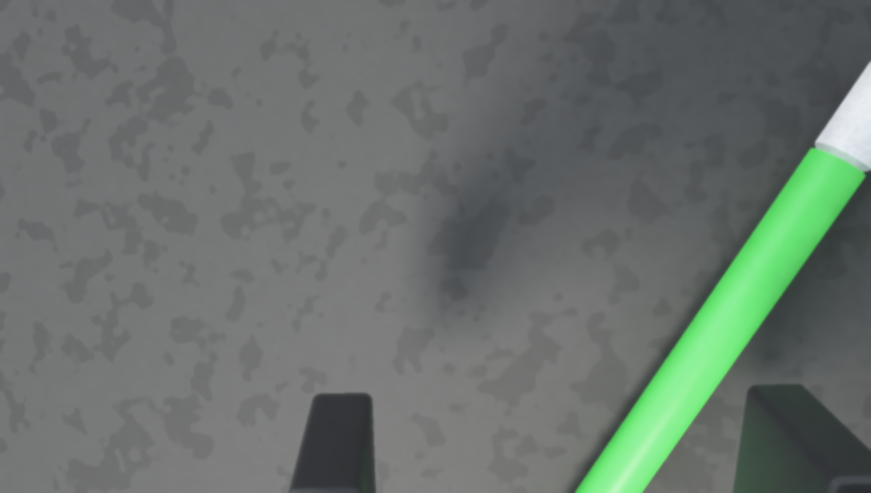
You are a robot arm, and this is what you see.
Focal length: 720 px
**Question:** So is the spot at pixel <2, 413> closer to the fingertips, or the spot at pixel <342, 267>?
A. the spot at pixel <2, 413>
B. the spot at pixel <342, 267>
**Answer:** B

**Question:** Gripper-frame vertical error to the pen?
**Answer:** Up by 1.3 cm

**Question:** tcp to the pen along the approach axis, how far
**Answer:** 1.8 cm

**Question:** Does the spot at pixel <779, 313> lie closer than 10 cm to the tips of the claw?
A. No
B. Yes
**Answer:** B

